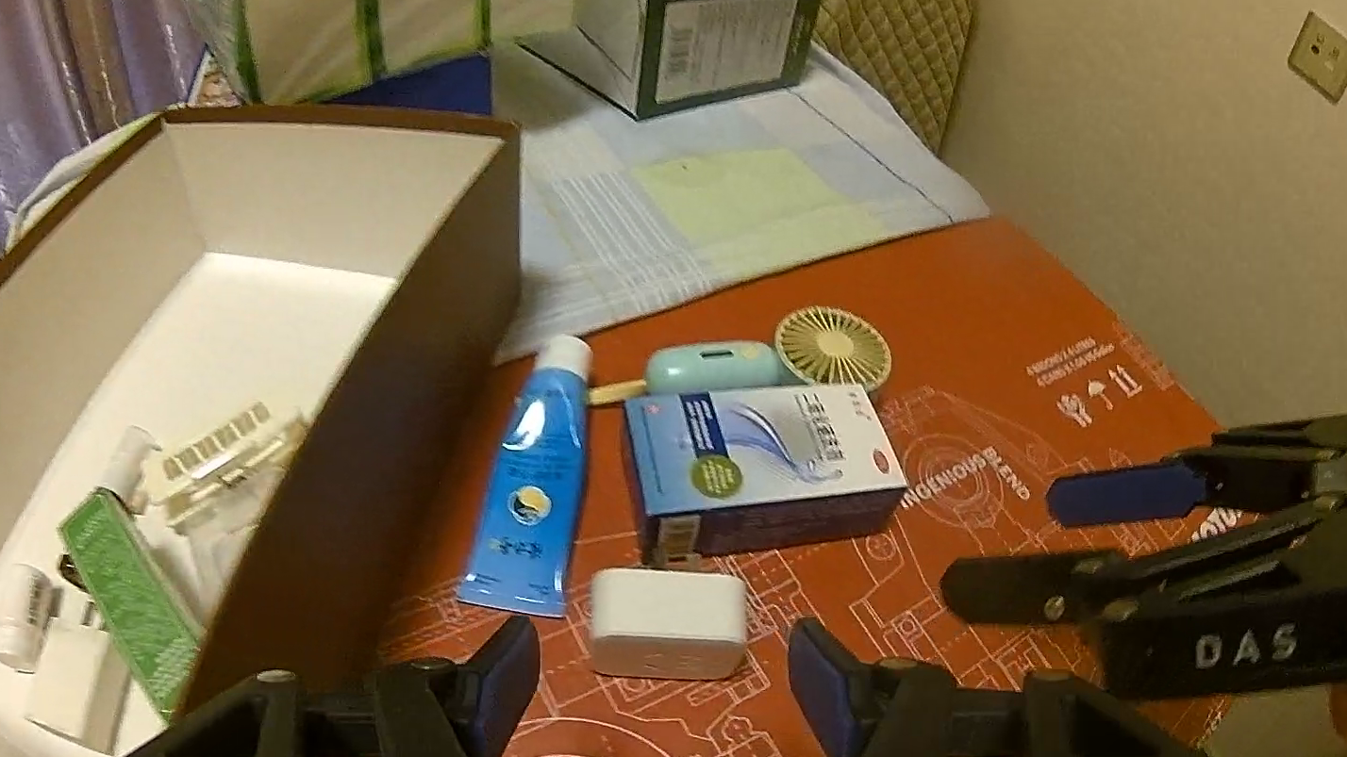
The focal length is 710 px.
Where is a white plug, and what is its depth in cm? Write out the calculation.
Location: (666, 637)
Edge pixels: (589, 620), (747, 628)
Size in the image = sqrt((747 - 589)^2 + (628 - 620)^2) = 158 px
Actual size ≈ 5.7 cm
Distance from the camera = focal length * actual size / size in the image = 710 * 5.7 / 158 = 25.6 cm
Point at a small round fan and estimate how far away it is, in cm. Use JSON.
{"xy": [834, 348], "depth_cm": 35.7}
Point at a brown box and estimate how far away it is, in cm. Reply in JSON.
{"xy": [457, 287], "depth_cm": 28.5}
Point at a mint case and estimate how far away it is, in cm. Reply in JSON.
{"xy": [716, 364], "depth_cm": 34.6}
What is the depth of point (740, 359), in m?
0.349
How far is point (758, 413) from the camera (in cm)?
31.8
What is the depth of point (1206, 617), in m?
0.092
